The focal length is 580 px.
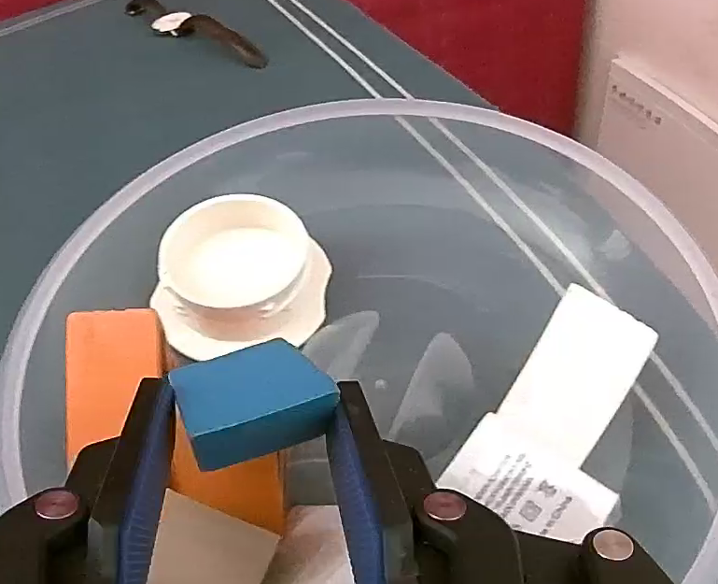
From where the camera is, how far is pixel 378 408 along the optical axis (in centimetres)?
17.7

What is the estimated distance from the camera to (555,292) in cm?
20.6

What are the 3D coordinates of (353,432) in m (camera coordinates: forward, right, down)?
(0.103, -0.001, 0.025)

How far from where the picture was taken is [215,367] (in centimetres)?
12.1

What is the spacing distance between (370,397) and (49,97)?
298 millimetres

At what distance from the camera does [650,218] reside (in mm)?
186

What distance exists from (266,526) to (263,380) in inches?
2.03

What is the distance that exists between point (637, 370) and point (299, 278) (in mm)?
108

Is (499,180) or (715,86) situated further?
(715,86)

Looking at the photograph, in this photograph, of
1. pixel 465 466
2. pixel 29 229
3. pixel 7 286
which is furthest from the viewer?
pixel 29 229

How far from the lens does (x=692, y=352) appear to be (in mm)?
168

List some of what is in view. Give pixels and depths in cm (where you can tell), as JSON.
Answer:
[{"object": "white cup", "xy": [236, 267], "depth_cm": 18.9}, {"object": "blue block", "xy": [250, 403], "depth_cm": 11.1}, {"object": "tan block", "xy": [208, 566], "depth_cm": 13.0}, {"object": "orange block", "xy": [105, 370], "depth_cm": 14.9}, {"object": "white packet", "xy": [572, 389], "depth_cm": 15.5}, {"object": "clear plastic bowl", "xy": [703, 286]}]

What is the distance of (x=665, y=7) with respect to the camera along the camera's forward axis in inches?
24.46

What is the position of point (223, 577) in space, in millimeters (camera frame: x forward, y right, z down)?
(130, -31, 72)

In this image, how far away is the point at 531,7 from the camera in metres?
0.682

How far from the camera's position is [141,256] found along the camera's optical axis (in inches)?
7.88

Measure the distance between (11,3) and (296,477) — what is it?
52.6cm

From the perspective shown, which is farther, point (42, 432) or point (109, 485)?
point (42, 432)
